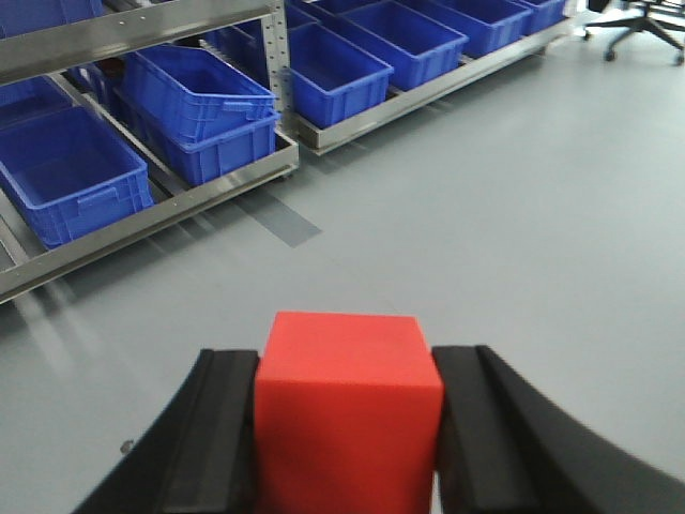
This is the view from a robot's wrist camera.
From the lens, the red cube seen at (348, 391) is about 0.093 metres away.
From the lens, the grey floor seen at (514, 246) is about 1.605 metres away.
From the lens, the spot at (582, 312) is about 1.466 metres away.
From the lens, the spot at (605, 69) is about 3.139 metres away.
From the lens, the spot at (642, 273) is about 1.622 metres away.
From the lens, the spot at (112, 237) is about 1.474 metres away.
